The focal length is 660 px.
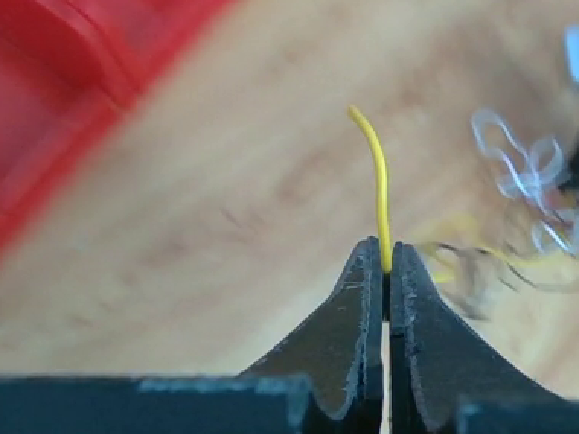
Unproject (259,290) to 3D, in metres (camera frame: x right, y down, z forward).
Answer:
(-0.018, 0.048, 0.451)

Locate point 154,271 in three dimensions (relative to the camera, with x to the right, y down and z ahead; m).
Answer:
(-0.082, 0.034, 0.434)

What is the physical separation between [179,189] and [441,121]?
0.713 ft

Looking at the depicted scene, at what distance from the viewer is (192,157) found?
0.459 metres

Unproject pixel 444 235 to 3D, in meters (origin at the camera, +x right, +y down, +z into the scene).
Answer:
(0.120, 0.014, 0.501)

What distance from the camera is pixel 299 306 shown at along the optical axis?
45.5cm

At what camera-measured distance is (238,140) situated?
47.1 centimetres

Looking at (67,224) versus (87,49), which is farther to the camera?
(67,224)

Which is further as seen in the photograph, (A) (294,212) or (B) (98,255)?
(A) (294,212)

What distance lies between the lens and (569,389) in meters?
0.501

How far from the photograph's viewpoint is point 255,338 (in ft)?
1.452

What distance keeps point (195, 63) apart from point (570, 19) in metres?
0.368

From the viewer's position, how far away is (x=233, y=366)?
43.4cm

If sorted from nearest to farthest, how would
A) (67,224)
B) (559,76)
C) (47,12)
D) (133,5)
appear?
1. (47,12)
2. (67,224)
3. (133,5)
4. (559,76)

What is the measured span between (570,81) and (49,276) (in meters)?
0.462

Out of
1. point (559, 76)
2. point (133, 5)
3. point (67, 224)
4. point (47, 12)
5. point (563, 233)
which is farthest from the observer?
point (559, 76)

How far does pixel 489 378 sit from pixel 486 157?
482mm

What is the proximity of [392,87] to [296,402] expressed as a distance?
0.504 meters

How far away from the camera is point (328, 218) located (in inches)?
18.75

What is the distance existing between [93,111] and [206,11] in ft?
0.354

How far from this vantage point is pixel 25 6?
1.255 feet

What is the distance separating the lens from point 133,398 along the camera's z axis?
0.118 feet
